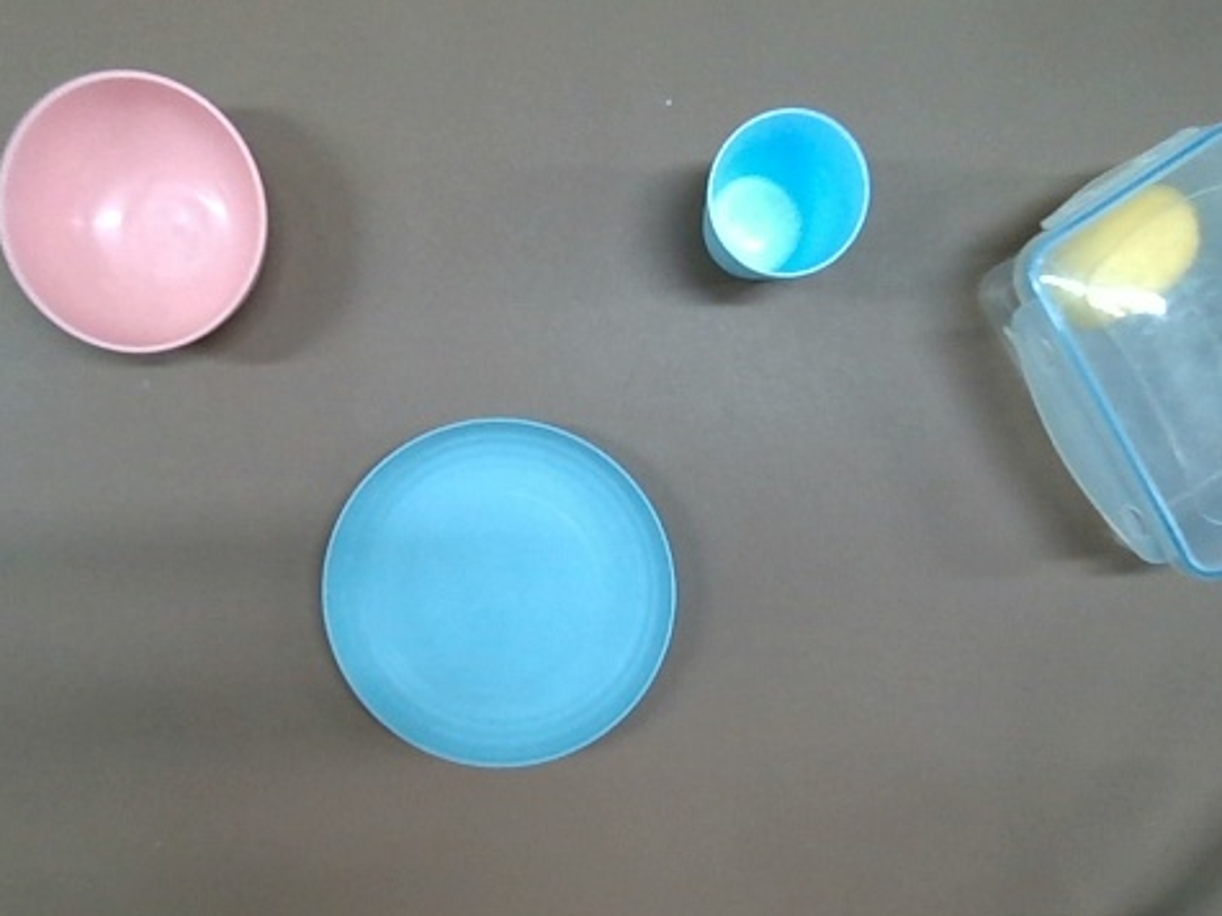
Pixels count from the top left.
need width of the blue plate located at x=500, y=564
Use a full sentence. -> The width of the blue plate located at x=500, y=564 is 7.9in.
Checking: how far is the pink dish located at x=127, y=196 from my camera right now? Use a full sentence. -> The pink dish located at x=127, y=196 appears at a camera distance of 20.9in.
